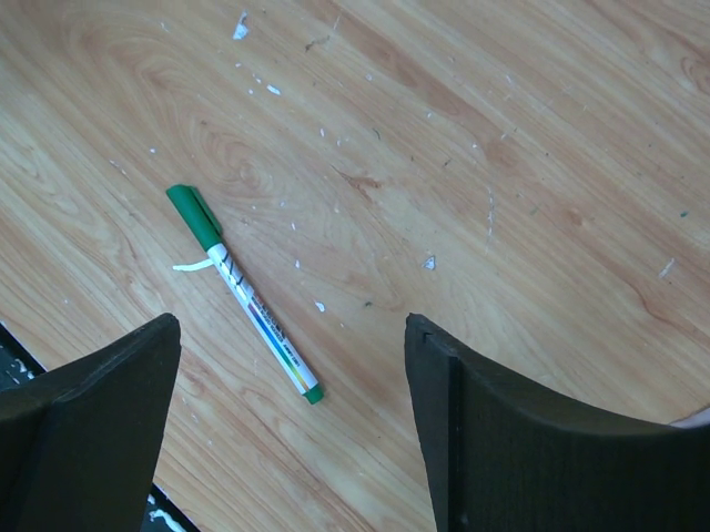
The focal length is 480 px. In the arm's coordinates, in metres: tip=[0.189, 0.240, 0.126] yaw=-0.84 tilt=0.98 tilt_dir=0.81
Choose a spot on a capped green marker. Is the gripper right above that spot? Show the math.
Capped green marker: at (245, 294)
Going straight down, the gripper lands at: (324, 320)
Gap right in the picture ≈ -0.041 m
Gap up in the picture ≈ 0.014 m
Picture right, in the arm's axes = (cos(yaw), sin(yaw)) = (cos(-0.84), sin(-0.84)) = (0.667, -0.745)
Picture up, in the arm's axes = (-sin(yaw), cos(yaw)) = (0.745, 0.667)
Move = gap right × picture right + gap up × picture up = -0.041 × (0.667, -0.745) + 0.014 × (0.745, 0.667) = (-0.017, 0.040) m
Goal = tip + move = (0.189, 0.240) + (-0.017, 0.040) = (0.172, 0.280) m
Length of the move = √((-0.017)² + 0.040²) = 0.043 m
Lined up (within 0.02 m)? 0.043 ≥ 0.02, so no
